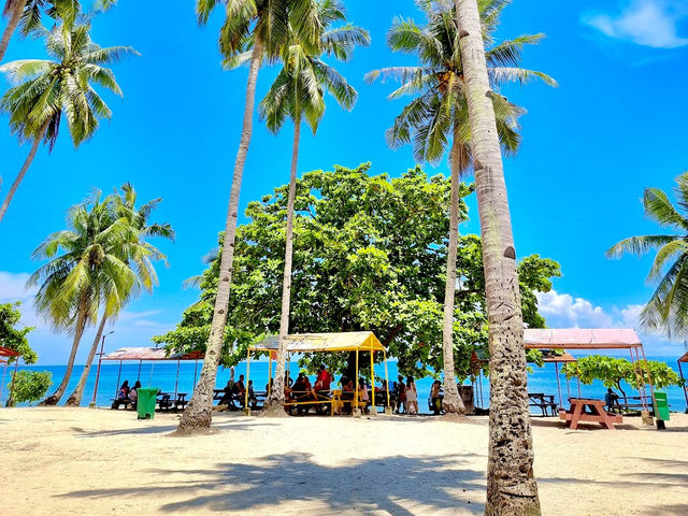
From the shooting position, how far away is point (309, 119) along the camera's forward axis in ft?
60.1

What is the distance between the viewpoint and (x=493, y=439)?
4078mm

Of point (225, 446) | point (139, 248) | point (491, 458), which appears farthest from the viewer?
point (139, 248)

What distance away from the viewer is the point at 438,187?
21.5 m

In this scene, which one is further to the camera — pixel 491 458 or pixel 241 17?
pixel 241 17

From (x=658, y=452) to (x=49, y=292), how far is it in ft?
81.1

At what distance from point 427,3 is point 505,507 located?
16.5m

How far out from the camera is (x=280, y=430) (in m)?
12.2

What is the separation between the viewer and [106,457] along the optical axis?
7941 mm

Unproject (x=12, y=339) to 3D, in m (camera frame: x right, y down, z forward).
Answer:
(-19.74, 4.83, 27.19)

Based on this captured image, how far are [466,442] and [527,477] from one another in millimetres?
7021

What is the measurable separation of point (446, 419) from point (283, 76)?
13941mm

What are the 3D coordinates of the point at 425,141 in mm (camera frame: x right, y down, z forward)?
(3120, -4484, 17562)

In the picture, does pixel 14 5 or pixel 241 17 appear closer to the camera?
pixel 14 5

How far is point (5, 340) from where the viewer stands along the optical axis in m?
27.1

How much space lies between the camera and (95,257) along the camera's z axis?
23.1 m

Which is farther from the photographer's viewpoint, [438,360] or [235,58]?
[438,360]

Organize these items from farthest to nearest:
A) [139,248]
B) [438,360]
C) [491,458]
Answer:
1. [139,248]
2. [438,360]
3. [491,458]

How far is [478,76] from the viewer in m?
5.23

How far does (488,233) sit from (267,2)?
466 inches

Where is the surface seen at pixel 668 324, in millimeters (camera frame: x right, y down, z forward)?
(10881, 2220, 15336)

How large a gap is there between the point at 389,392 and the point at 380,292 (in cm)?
443

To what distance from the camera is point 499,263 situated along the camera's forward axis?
448cm
